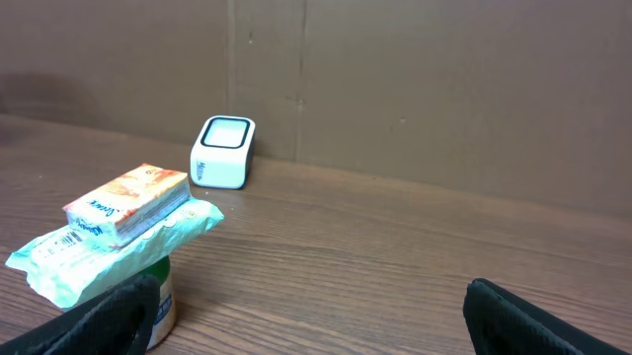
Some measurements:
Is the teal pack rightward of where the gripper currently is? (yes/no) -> no
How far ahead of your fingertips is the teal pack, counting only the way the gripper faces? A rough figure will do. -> approximately 9 cm
